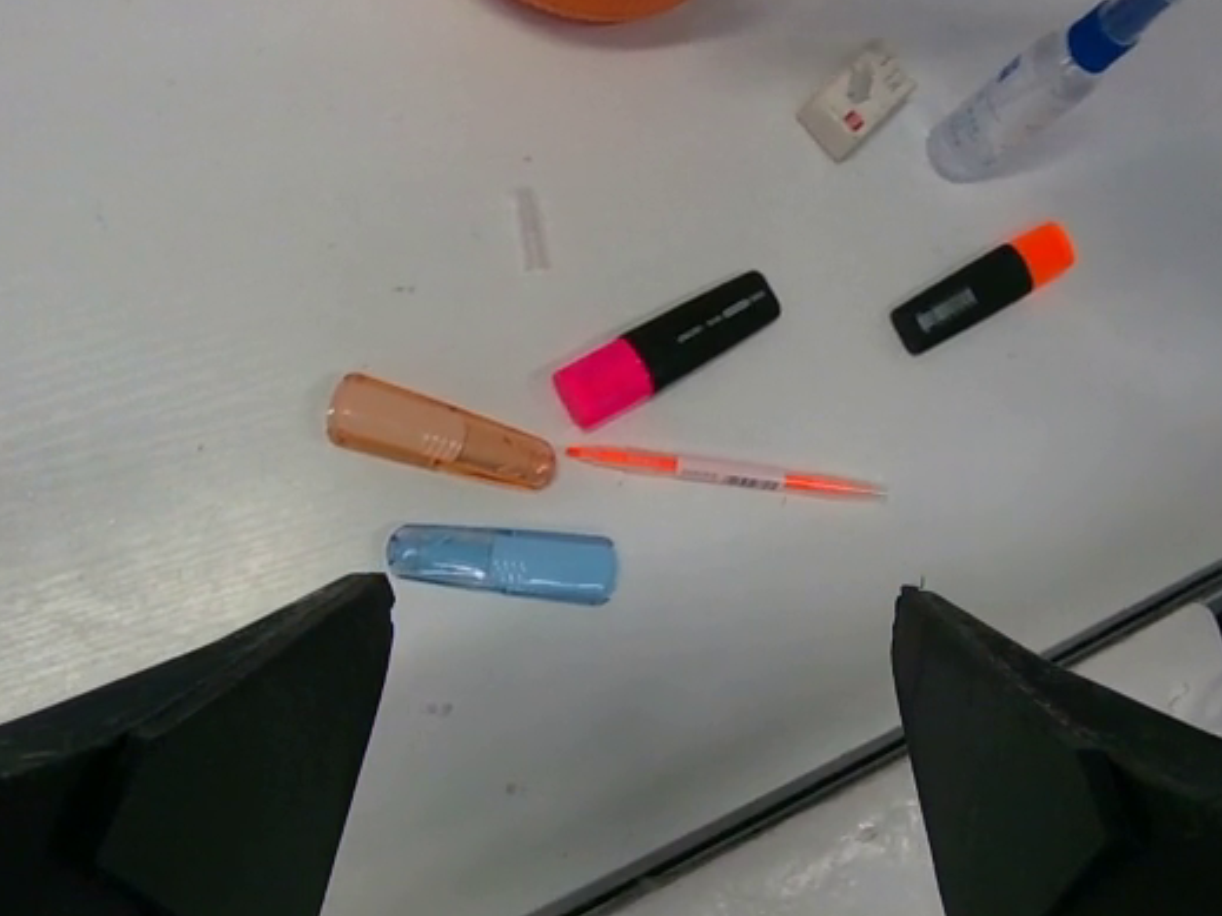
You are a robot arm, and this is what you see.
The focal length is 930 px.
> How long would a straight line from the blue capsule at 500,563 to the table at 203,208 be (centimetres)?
17.0 centimetres
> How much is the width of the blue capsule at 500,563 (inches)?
1.0 inches
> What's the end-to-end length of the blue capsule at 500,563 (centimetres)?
8.5 centimetres
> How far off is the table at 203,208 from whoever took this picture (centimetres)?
33.6 centimetres
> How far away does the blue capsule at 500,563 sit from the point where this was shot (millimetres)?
343 millimetres
